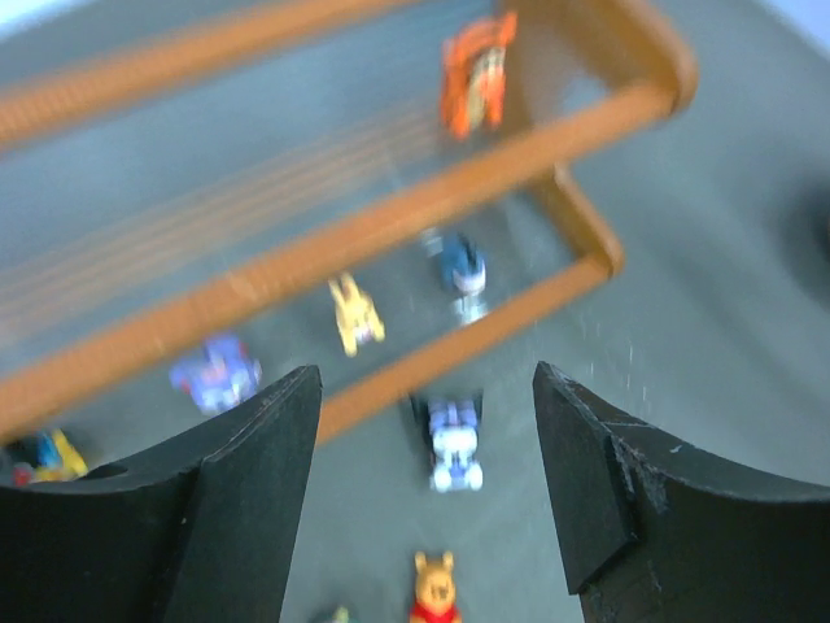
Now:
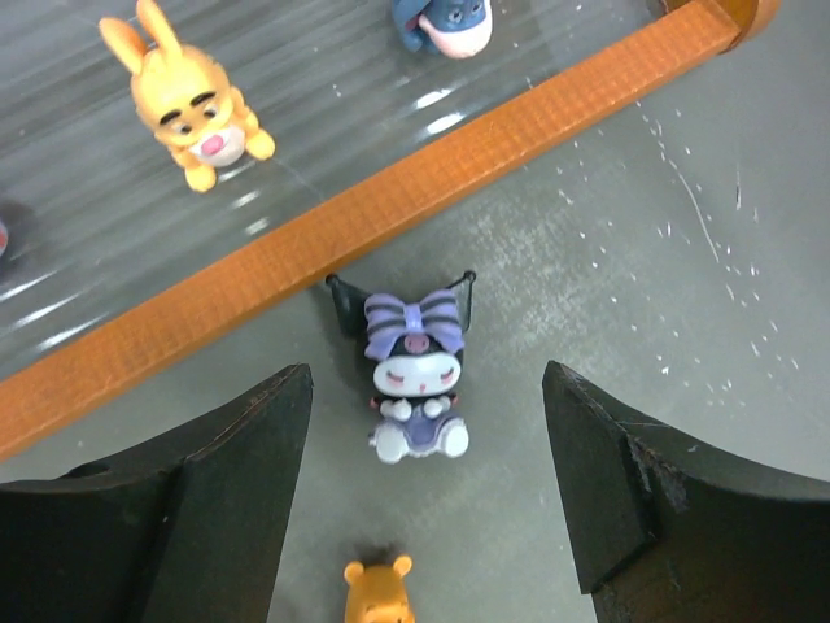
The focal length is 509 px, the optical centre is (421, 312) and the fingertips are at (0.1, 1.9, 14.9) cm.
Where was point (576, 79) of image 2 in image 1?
[531, 299]
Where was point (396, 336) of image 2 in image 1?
[443, 417]
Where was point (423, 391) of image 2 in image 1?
[458, 448]
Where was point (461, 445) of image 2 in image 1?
[479, 482]
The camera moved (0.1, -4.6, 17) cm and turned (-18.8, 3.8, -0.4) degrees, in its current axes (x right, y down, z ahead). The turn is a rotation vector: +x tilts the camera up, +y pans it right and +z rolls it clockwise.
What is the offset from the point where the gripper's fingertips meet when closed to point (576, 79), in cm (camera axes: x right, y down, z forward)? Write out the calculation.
Same point in image 1: (531, 299)
Lens distortion: small
Corrected for the turn = (531, 299) rotated by (18.8, -3.8, 0.4) degrees = (502, 126)
Parallax in x = 502 - 576 = -74 px
Pixels from centre = 502 - 421 = 81 px
Depth = (focal length × move right - pixels from centre × move ahead) / parallax = (509 × 0.1 - 81 × 17) / (-74) = (50.9 - 1377) / (-74) = -1326.1 / (-74) = 17.9 cm
Right of the camera = (x - centre x) × depth / focal length = (576 - 421) × 17.9 / 509 = 5.5 cm
Down from the camera = (y - centre y) × depth / focal length = (79 - 312) × 17.9 / 509 = -8.2 cm
Offset = (right, down, depth) - fingertips = (5.5, -8.2, 17.9) - (0.1, 1.9, 14.9) = (5.4, -10.1, 3.0) cm
Would closing now pinch that exact spot? no
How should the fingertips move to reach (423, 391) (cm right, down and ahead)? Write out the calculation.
Same point in image 1: (458, 448)
Lens distortion: small
Corrected for the turn = (458, 448) rotated by (18.8, -3.8, 0.4) degrees = (423, 278)
Parallax in y = 278 - 391 = -113 px
Pixels from centre = 278 - 312 = -34 px
Depth = (focal length × move down - pixels from centre × move ahead) / parallax = (509 × (-4.6) - (-34) × 17) / (-113) = (-2341.4 - (-578)) / (-113) = -1763.4 / (-113) = 15.6 cm
Right of the camera = (x - centre x) × depth / focal length = (423 - 421) × 15.6 / 509 = 0.1 cm
Down from the camera = (y - centre y) × depth / focal length = (391 - 312) × 15.6 / 509 = 2.4 cm
Offset = (right, down, depth) - fingertips = (0.1, 2.4, 15.6) - (0.1, 1.9, 14.9) = (0.0, 0.5, 0.7) cm
Would closing now pinch that exact spot? yes
